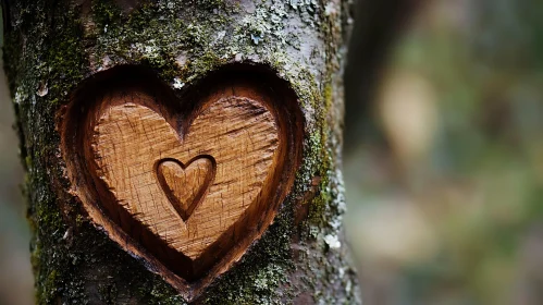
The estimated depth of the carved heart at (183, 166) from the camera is twenty-eight inches.
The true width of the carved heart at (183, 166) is six inches.
